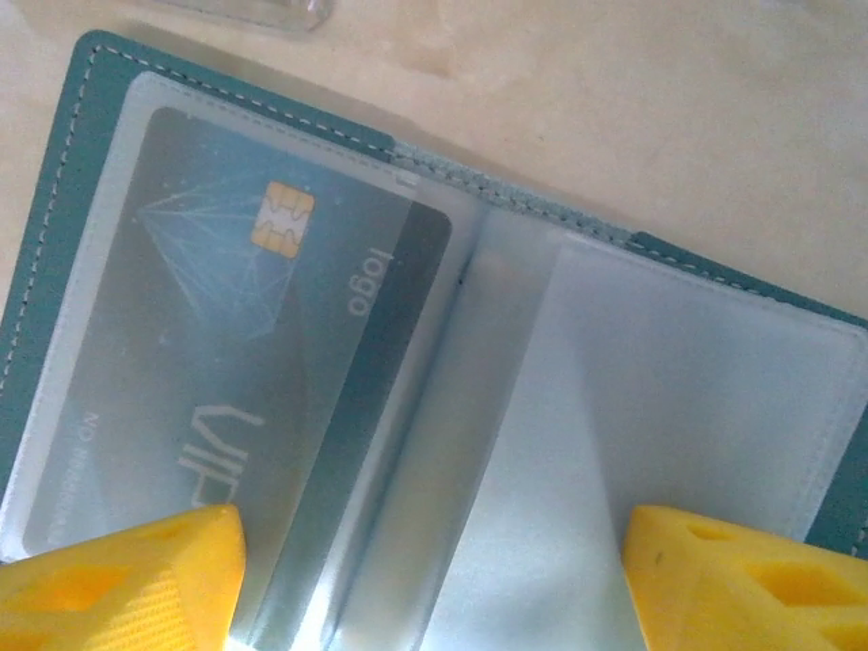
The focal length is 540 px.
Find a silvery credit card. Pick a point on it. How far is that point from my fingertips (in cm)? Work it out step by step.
Where the fingertips would meet: pixel (437, 532), depth ≈ 9.3 cm
Silvery credit card: pixel (263, 284), depth ≈ 9.0 cm
Ahead = object depth − fingertip depth = 9.0 − 9.3 = -0.3 cm
Right of the fingertips ≈ -2.9 cm
Down from the fingertips ≈ -4.3 cm
Straight-line distance = √(ahead² + right² + down²) = √((-0.3)² + (-2.9)² + (-4.3)²) = 5.2 cm
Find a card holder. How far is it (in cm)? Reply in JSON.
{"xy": [556, 373], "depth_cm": 8.6}
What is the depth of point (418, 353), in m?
0.088
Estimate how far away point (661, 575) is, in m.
0.080
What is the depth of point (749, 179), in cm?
9.2
